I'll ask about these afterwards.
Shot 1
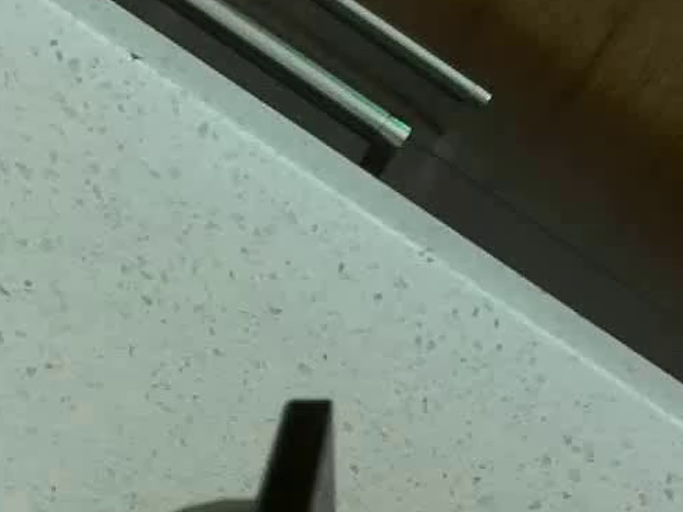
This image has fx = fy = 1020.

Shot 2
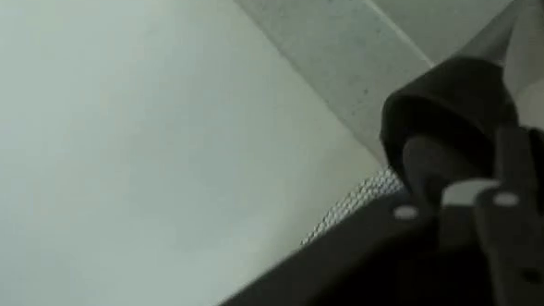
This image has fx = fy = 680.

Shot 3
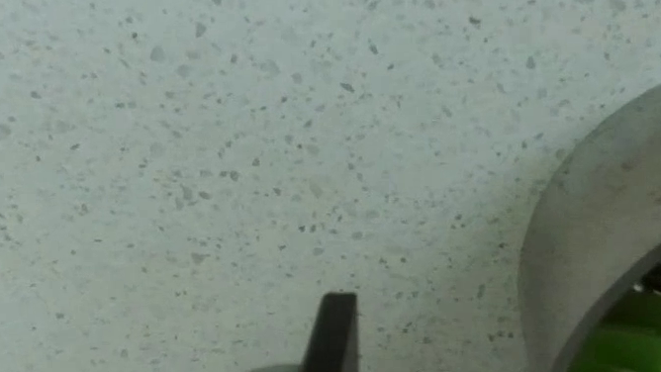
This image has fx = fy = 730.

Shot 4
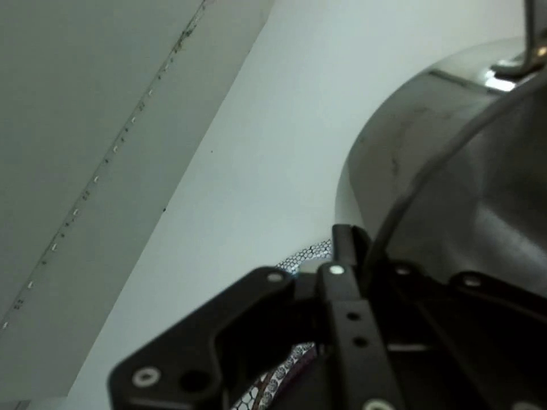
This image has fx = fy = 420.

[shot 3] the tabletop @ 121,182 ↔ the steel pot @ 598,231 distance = 0.176 meters.
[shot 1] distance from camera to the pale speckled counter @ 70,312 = 0.359 meters.
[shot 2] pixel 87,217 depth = 0.631 meters.
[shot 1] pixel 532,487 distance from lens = 0.345 meters.
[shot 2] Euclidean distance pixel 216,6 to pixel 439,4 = 0.250 meters.
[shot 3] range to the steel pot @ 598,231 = 0.185 meters.
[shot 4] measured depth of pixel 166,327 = 0.508 meters.
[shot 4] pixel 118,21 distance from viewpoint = 0.351 meters.
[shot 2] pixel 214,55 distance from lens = 0.688 meters.
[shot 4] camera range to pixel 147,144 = 0.460 meters.
